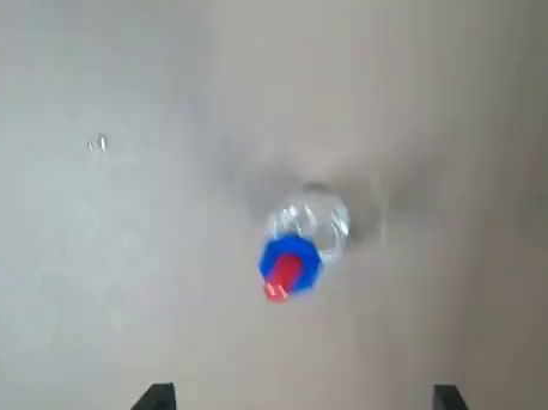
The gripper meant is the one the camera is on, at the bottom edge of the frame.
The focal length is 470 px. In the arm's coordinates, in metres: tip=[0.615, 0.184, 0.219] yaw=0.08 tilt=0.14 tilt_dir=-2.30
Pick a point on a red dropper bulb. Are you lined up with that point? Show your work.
Red dropper bulb: pixel (285, 275)
Going straight down, the gripper lands at: (351, 241)
Gap right in the picture ≈ -0.028 m
Gap up in the picture ≈ 0.008 m (measured parallel to the ground, though from here the point appears below the landing spot)
Picture right, in the arm's axes = (cos(yaw), sin(yaw)) = (cos(0.08), sin(0.08)) = (0.997, 0.080)
Picture up, in the arm's axes = (-sin(yaw), cos(yaw)) = (-0.080, 0.997)
Move = gap right * picture right + gap up * picture up = -0.028 * (0.997, 0.080) + 0.008 * (-0.080, 0.997) = (-0.029, 0.006) m
New position = tip + move = (0.615, 0.184) + (-0.029, 0.006) = (0.586, 0.190) m
Length of the move = sqrt((-0.029)^2 + 0.006^2) = 0.030 m
Lined up (within 0.02 m)? 0.030 >= 0.02, so no
